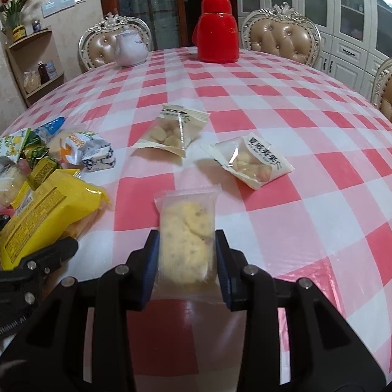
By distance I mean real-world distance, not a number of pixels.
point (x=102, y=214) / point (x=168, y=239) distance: 71mm
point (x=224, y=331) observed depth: 92mm
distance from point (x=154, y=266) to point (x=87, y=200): 77mm
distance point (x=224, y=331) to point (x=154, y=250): 68mm
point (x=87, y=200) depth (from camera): 128mm
